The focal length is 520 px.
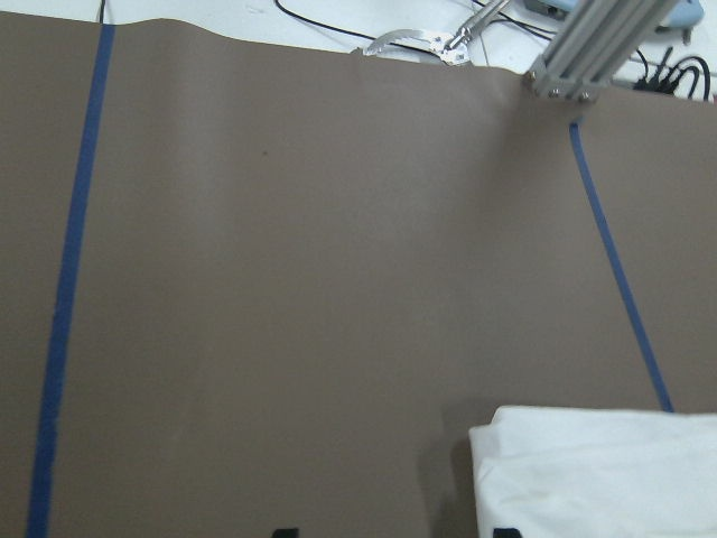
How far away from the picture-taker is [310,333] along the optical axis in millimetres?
338

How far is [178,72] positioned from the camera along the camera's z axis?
1.321 ft

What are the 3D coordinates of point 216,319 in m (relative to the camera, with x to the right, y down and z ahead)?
(-0.090, 0.030, 0.328)

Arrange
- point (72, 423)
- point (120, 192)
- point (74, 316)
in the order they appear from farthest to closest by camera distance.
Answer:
point (120, 192)
point (74, 316)
point (72, 423)

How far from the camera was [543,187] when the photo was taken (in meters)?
0.433

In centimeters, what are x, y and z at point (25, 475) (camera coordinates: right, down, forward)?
(-17.5, 10.7, 27.2)

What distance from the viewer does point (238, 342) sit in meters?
0.325

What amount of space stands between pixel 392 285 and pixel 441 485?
0.435ft

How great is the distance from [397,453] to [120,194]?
247 millimetres

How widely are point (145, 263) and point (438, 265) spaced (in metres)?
0.200

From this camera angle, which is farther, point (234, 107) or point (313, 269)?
point (234, 107)

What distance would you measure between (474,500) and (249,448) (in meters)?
0.138

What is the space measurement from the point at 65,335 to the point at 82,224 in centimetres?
7.4

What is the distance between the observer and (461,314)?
366mm

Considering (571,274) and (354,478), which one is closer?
(354,478)

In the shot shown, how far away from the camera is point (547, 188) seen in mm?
433

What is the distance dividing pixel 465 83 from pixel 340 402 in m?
0.306

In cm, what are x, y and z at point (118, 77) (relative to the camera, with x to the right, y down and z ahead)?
(-18.0, -14.5, 38.9)

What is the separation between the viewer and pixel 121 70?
39.2 centimetres

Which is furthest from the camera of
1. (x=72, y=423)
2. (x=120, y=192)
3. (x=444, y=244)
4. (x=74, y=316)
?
(x=444, y=244)

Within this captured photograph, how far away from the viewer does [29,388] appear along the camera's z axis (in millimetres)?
290

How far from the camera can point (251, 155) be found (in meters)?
0.385

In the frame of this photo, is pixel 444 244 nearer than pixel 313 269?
No
